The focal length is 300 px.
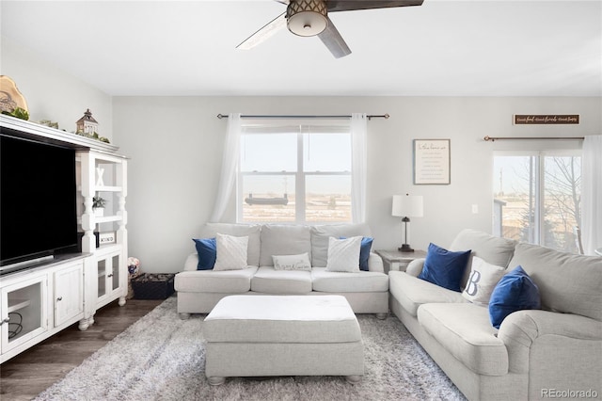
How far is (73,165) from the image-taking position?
287 cm

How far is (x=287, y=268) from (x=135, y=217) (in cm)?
227

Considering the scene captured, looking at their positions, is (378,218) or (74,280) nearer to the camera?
(74,280)

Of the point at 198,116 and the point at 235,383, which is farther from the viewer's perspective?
the point at 198,116

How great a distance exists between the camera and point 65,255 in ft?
9.16

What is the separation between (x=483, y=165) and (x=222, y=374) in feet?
13.1

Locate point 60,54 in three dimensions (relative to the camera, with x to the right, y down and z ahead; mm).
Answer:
(-2303, -1402, 2881)

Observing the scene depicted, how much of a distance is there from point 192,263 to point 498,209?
159 inches

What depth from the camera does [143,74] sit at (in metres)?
3.35

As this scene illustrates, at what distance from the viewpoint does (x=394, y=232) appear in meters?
4.10

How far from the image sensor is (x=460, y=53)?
285 centimetres

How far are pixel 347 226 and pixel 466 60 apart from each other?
7.12ft

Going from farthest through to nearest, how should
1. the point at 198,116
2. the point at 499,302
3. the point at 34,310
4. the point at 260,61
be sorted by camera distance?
the point at 198,116
the point at 260,61
the point at 34,310
the point at 499,302

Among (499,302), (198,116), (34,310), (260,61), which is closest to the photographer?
(499,302)

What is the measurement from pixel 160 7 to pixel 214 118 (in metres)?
1.95

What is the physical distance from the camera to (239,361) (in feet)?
6.45

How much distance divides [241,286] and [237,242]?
1.84ft

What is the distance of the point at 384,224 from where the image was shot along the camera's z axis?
4094mm

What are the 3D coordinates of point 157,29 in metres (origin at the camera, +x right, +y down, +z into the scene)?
(-1.16, -1.38, 2.44)

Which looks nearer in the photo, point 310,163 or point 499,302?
point 499,302

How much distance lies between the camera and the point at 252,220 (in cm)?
413

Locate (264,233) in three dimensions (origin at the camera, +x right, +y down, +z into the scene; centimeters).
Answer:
(-45, 41, 372)

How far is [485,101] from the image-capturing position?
4.07m
